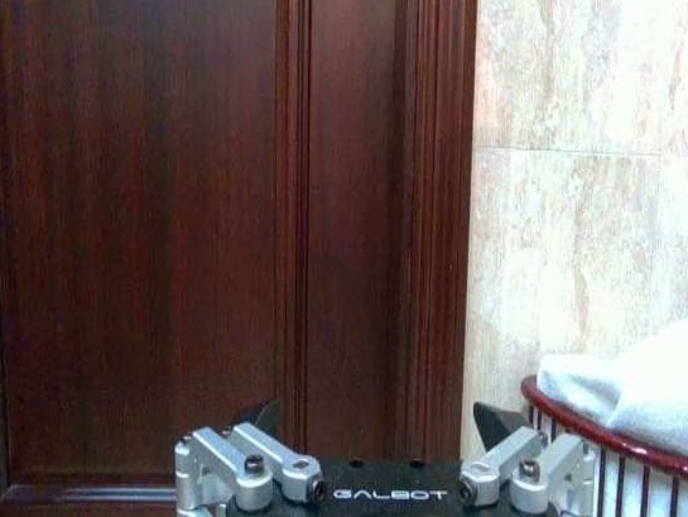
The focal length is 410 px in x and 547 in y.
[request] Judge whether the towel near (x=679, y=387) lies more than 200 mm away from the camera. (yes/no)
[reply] Yes.
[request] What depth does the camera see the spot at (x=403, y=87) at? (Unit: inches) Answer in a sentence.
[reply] From the viewpoint of this photo, the spot at (x=403, y=87) is 19.7 in away.
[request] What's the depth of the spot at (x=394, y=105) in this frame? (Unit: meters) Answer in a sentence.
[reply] Measured from the camera, the spot at (x=394, y=105) is 0.549 m away.
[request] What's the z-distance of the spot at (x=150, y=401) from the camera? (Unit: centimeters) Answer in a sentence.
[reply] The camera is separated from the spot at (x=150, y=401) by 59.0 cm.
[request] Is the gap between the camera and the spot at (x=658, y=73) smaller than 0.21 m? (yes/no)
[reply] No.
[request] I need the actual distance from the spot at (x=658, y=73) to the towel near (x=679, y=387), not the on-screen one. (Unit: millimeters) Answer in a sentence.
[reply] As the crow flies, the spot at (x=658, y=73) to the towel near (x=679, y=387) is 302 mm.
